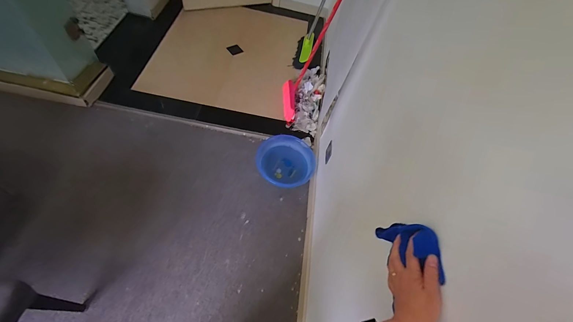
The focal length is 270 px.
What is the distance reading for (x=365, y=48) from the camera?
958 mm

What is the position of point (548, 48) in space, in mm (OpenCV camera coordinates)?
(379, -163, 387)

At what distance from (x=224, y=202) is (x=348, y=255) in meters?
0.78

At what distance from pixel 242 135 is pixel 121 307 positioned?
3.355 ft

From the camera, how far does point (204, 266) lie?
1.20m

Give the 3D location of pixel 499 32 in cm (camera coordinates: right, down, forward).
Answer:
(32.9, -20.0, 41.4)

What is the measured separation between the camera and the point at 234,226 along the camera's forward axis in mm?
1317

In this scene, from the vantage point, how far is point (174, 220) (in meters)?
1.30

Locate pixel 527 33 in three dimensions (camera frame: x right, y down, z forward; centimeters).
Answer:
(35.8, -19.0, 39.8)

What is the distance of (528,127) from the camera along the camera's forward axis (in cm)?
40.5

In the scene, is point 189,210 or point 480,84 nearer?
point 480,84

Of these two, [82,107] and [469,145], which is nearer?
[469,145]

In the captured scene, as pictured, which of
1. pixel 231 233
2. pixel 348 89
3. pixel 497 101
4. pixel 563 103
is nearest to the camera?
pixel 563 103

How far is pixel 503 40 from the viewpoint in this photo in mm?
413

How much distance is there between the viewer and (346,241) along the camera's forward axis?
32.78 inches

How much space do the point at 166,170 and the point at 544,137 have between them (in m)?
1.45

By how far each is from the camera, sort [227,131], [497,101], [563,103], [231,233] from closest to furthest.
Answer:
[563,103], [497,101], [231,233], [227,131]

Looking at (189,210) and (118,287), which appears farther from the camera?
(189,210)

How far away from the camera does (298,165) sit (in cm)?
152.8

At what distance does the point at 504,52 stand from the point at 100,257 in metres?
1.50

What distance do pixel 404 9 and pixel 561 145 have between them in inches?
22.28

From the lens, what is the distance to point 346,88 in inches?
44.20

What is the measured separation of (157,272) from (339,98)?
1123 mm
